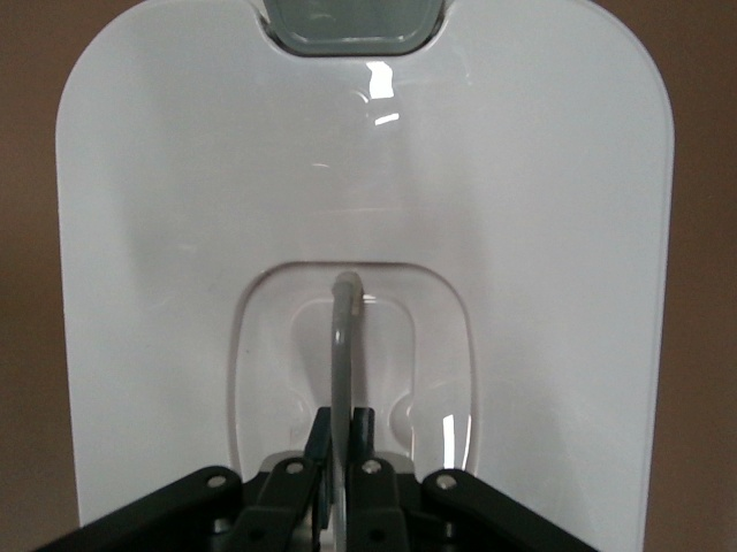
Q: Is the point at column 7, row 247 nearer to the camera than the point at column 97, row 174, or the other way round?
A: The point at column 97, row 174.
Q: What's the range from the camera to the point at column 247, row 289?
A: 17.0 cm.
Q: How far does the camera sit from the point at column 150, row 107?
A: 15.6 cm.
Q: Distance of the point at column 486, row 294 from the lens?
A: 16.5 cm.
